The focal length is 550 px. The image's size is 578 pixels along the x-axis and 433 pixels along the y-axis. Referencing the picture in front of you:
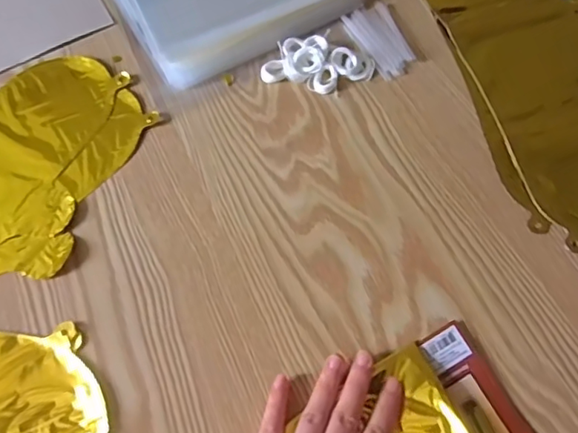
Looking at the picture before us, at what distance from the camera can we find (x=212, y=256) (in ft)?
1.46

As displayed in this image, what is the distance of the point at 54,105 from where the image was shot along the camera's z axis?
517mm

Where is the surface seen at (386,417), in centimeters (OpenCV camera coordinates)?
(6.5, 12.8, 37.0)

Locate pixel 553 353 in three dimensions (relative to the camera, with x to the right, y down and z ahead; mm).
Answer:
(189, 96, 388)

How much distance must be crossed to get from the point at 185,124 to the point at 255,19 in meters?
0.13

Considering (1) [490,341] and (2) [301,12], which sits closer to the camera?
(1) [490,341]

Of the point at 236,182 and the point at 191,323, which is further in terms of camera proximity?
the point at 236,182

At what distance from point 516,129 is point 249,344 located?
28.7cm

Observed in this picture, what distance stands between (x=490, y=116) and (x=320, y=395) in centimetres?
27.5

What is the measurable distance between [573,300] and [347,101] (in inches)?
9.81

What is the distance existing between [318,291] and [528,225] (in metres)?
0.18

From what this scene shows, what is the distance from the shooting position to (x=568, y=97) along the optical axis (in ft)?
1.55

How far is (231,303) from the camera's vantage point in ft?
1.40

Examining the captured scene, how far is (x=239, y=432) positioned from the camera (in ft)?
1.28

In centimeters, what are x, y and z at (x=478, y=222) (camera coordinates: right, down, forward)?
(15.4, 0.4, 43.3)

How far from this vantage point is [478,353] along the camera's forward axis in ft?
1.28

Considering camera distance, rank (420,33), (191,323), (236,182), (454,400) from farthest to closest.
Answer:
(420,33) → (236,182) → (191,323) → (454,400)

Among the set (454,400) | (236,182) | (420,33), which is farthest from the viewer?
(420,33)

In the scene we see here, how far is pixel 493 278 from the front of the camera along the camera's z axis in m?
0.41

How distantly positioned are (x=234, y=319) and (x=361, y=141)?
0.600 feet

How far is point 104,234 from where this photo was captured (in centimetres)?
46.2

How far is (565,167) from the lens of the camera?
441 millimetres
